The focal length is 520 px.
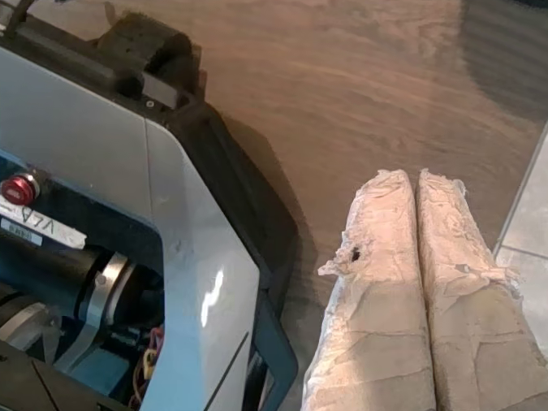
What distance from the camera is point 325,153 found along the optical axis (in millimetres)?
686

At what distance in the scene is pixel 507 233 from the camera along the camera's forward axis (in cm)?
65.5

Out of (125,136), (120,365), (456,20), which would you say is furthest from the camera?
(120,365)

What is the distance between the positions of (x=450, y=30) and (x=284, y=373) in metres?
0.43

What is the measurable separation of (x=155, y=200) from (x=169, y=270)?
0.235 ft

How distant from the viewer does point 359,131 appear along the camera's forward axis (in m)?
0.66

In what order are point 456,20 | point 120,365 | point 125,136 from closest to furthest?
point 125,136
point 456,20
point 120,365

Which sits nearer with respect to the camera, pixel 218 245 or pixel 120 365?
pixel 218 245

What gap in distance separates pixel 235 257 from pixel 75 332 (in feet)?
0.87

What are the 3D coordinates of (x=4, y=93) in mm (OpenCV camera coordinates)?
(-214, -90, 468)

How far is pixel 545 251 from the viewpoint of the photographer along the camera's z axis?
2.125 ft

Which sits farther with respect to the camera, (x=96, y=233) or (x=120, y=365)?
(x=120, y=365)

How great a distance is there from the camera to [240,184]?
1.658ft

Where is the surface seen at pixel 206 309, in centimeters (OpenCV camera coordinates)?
(-6.2, 10.0, 51.9)

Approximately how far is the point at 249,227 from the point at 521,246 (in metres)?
0.39

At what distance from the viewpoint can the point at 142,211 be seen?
48.4cm

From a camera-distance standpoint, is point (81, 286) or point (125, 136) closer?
point (125, 136)

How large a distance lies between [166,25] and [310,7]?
0.527 ft

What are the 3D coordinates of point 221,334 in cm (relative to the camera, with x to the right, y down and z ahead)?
(-5.0, 12.8, 53.4)

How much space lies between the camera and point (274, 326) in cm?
54.9

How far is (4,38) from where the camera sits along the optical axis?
1.502ft

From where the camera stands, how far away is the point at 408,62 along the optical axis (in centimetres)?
59.7

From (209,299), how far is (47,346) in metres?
0.14
